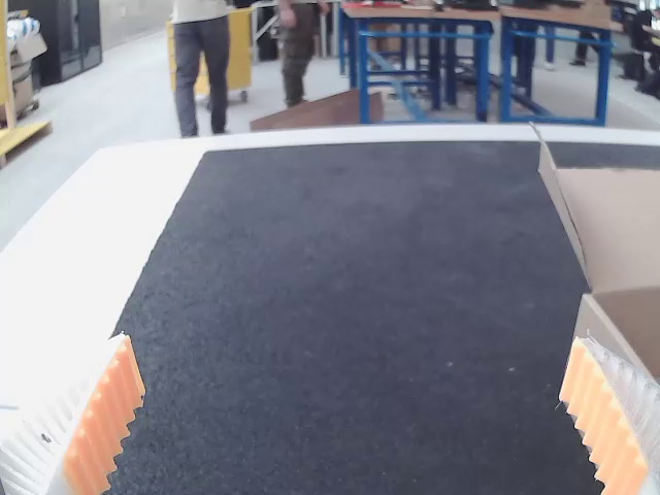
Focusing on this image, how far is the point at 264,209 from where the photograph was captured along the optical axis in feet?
2.303

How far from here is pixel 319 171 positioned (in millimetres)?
828

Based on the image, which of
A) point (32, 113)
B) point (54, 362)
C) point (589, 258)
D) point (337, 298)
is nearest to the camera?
point (589, 258)

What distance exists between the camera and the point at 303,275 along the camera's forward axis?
55.4 cm

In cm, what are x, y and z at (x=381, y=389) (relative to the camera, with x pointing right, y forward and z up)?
(1.8, 40.4, -9.5)

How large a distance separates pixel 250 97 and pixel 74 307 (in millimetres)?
4819

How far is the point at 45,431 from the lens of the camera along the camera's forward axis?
8.9 centimetres

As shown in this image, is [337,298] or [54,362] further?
[337,298]

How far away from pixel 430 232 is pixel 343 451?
33.8 cm

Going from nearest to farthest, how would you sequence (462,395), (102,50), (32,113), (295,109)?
(462,395) < (295,109) < (32,113) < (102,50)

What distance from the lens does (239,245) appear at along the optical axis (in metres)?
0.614

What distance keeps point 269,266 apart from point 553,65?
6.367 metres

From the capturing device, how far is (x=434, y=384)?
40.7 cm

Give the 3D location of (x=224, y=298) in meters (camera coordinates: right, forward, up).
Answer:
(-0.122, 0.518, -0.038)

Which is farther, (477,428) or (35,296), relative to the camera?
(35,296)

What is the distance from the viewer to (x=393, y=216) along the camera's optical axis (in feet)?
2.224

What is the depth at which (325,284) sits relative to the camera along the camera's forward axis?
1.770 feet

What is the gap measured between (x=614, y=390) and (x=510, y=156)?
833 mm

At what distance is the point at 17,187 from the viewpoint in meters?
3.344

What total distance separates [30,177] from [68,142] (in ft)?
2.807

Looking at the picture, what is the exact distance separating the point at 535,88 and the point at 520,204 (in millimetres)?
4821

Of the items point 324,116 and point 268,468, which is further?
point 324,116

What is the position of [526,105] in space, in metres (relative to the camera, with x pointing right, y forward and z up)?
(1.235, 3.832, 1.101)
